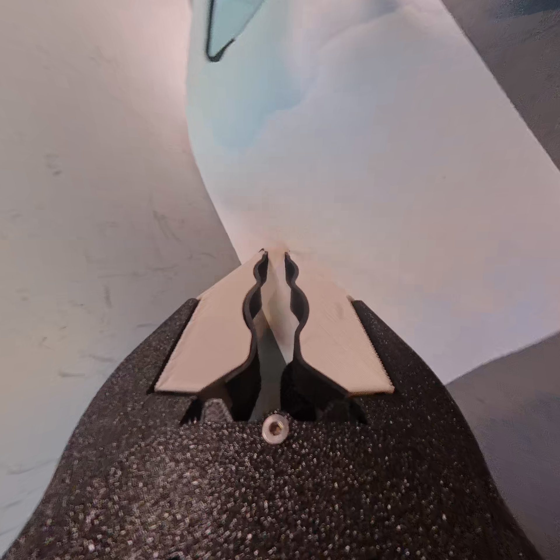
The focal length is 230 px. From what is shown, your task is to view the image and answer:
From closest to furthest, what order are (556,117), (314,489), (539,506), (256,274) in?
(314,489) < (256,274) < (539,506) < (556,117)

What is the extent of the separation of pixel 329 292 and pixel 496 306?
0.418 ft

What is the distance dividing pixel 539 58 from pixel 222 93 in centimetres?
23.0

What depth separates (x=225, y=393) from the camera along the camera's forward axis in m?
0.066

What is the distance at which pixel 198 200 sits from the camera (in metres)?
0.160

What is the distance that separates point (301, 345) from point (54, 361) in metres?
0.168

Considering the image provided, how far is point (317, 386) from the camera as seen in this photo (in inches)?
2.74

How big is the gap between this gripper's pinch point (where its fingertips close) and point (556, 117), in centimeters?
21.8

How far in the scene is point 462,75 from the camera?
6.64 inches

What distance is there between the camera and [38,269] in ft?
0.506

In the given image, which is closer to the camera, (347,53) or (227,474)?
(227,474)

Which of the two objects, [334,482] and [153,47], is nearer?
[334,482]

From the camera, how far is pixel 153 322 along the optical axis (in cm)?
15.1

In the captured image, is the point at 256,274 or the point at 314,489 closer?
the point at 314,489

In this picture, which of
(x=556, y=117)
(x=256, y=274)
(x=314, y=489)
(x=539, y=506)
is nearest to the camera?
(x=314, y=489)

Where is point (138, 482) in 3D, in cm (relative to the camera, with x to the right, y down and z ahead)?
(-2.6, 3.8, 4.4)

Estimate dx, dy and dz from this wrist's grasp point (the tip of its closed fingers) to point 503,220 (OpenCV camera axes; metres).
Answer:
(0.149, -0.025, 0.004)

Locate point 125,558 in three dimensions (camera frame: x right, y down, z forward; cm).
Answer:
(-2.4, 4.3, 3.6)

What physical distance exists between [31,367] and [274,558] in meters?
0.191

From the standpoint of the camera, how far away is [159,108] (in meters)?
0.167

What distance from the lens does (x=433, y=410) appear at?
0.196 feet

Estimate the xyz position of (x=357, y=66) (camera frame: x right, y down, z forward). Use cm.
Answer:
(5.6, -15.4, 17.0)

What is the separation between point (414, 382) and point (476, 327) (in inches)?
4.72

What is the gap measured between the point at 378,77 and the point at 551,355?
0.218m

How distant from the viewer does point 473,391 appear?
14.4 cm

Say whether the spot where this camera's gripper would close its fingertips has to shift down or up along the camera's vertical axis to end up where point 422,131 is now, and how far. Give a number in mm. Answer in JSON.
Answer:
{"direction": "up", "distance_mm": 89}

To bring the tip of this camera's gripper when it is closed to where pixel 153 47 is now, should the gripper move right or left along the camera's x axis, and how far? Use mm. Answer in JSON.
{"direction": "left", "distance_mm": 92}
